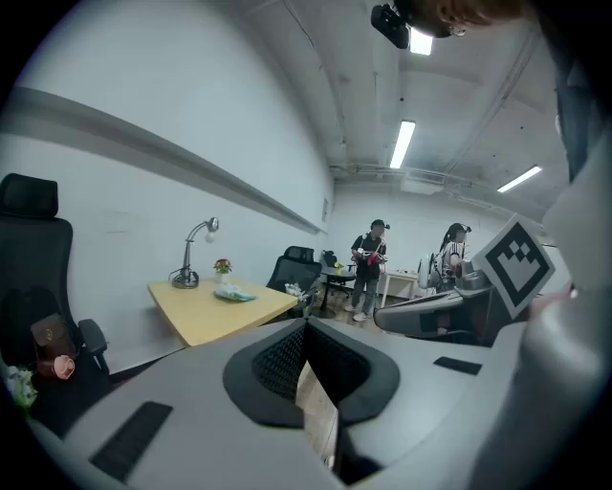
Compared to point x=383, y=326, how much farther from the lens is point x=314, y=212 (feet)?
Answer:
I'd say 8.7 feet.
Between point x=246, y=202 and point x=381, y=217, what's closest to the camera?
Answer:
That's point x=246, y=202.
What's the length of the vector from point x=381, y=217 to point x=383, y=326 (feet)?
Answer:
Approximately 13.6 feet.
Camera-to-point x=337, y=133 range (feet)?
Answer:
The depth is 7.6 feet.
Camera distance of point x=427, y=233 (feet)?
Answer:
10.6 feet or so.
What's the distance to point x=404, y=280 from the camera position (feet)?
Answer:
Depth: 10.8 feet.
